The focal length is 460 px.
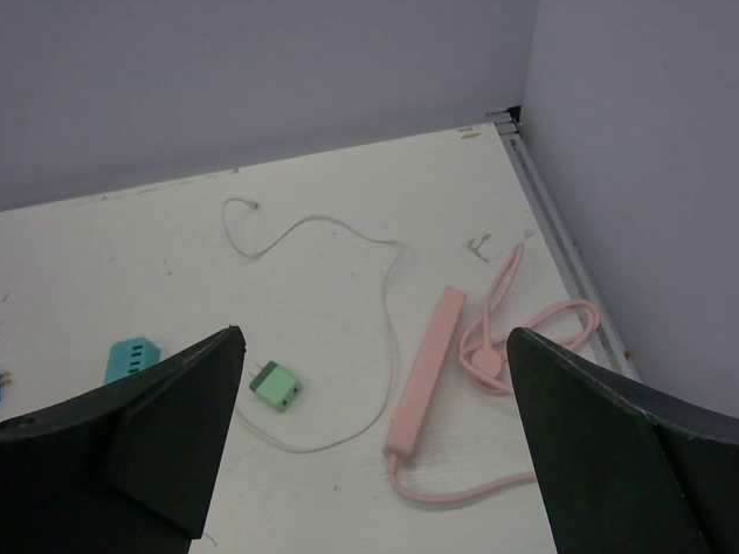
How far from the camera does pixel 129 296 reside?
656 mm

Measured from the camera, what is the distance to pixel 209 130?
768 millimetres

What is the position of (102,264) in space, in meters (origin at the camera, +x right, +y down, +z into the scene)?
(-0.405, -0.018, 0.700)

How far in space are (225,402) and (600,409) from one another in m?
0.098

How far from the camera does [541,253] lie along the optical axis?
60.3cm

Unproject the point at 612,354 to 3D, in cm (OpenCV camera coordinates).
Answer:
(27.9, 8.9, 51.8)

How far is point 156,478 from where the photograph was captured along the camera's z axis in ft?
0.301

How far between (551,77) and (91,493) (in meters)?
0.737

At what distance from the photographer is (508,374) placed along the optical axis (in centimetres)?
50.4

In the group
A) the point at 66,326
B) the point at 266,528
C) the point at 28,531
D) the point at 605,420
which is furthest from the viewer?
the point at 66,326

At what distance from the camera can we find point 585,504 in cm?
9.3

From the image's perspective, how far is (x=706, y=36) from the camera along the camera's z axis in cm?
36.4

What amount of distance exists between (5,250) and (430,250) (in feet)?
2.244

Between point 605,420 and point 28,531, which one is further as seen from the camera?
point 605,420

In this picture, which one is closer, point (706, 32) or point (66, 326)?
point (706, 32)

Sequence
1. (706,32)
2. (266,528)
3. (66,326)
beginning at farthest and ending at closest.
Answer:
1. (66,326)
2. (266,528)
3. (706,32)

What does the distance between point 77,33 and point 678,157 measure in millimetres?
746

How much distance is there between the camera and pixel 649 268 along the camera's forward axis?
1.598 ft

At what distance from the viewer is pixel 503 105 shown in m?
0.792

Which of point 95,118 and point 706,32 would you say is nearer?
point 706,32

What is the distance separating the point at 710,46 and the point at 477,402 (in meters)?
0.382

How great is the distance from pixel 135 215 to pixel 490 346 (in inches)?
23.69

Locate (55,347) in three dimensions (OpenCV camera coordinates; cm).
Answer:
(-42.3, 9.6, 62.1)
